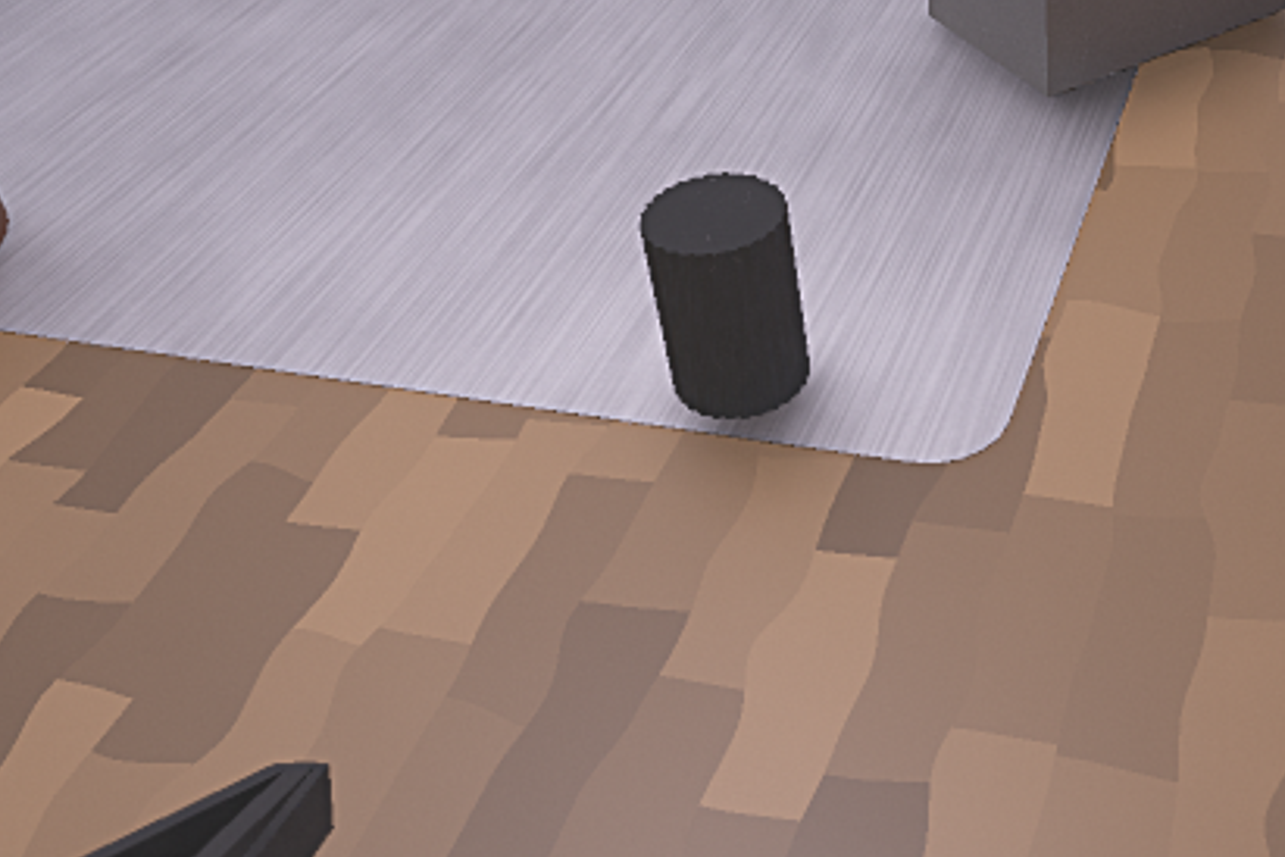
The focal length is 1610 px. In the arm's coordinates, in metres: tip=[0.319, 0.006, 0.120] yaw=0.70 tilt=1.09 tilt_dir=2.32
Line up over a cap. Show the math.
Cap: at (726, 295)
Where the gripper would land if lowered straight down: below the picture
Offset right in the picture: about -0.020 m
Offset up in the picture: about 0.088 m
Picture right, in the arm's axes = (cos(yaw), sin(yaw)) = (cos(0.70), sin(0.70)) = (0.765, 0.644)
Picture up, in the arm's axes = (-sin(yaw), cos(yaw)) = (-0.644, 0.765)
Move = offset right * picture right + offset up * picture up = -0.020 * (0.765, 0.644) + 0.088 * (-0.644, 0.765) = (-0.072, 0.054) m
New position = tip + move = (0.319, 0.006) + (-0.072, 0.054) = (0.247, 0.060) m
Length of the move = sqrt((-0.072)^2 + 0.054^2) = 0.090 m
Lined up before the move (within 0.02 m)? 0.090 >= 0.02, so no
